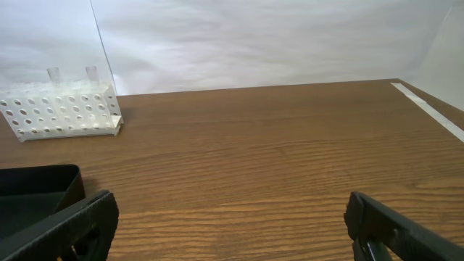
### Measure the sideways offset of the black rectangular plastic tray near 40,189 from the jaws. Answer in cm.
Approximately 27.5 cm to the left.

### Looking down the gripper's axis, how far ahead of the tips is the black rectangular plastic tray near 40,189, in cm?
Looks like 14.2 cm.

